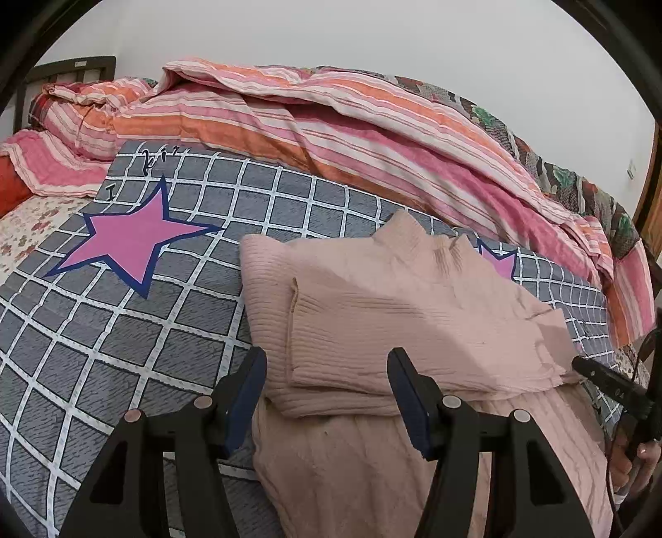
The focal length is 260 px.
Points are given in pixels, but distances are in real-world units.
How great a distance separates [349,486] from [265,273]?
0.13 m

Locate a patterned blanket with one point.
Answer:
[579, 182]

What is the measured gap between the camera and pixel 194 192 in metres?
0.25

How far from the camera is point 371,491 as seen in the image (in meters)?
0.09

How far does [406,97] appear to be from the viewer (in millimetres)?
295

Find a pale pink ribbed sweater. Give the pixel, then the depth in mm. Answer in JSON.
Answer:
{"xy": [392, 327], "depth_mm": 162}

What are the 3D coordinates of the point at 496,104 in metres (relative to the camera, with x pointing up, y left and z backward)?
(0.435, -0.401, -0.384)

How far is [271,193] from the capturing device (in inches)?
10.48

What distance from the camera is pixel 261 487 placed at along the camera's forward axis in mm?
85

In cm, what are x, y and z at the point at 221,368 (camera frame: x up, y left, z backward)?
(-4.5, 5.9, -12.8)

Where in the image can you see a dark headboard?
[70,70]

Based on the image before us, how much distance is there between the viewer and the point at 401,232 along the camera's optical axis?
10.66 inches

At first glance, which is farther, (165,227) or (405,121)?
(405,121)

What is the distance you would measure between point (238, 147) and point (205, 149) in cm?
5.1

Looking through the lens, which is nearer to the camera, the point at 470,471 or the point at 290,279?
the point at 470,471

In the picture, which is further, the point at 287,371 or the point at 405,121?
the point at 405,121

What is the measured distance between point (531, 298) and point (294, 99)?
43.9 cm

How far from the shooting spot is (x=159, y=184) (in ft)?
0.80

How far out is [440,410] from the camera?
71mm

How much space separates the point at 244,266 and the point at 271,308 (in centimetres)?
4.2

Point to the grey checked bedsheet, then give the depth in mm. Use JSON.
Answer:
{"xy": [145, 343], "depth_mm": 120}
